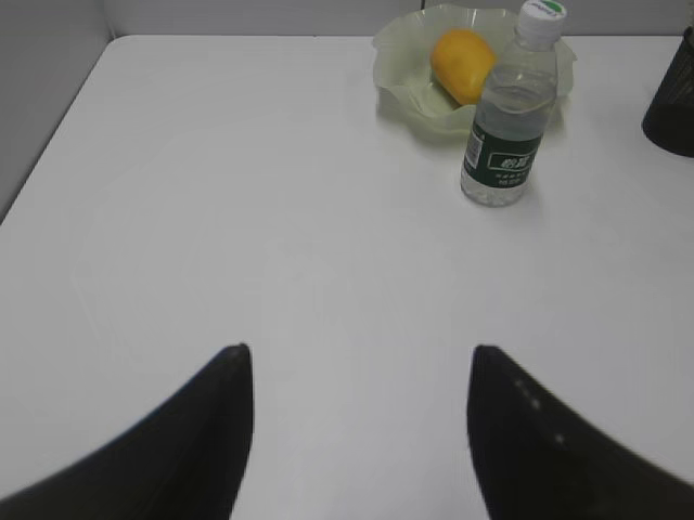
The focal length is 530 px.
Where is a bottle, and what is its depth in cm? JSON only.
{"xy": [518, 94], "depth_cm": 39.9}
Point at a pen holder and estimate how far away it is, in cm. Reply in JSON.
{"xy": [668, 121], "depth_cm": 52.4}
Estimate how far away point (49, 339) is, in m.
0.384
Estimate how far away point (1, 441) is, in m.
0.336
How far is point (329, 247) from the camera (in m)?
0.445
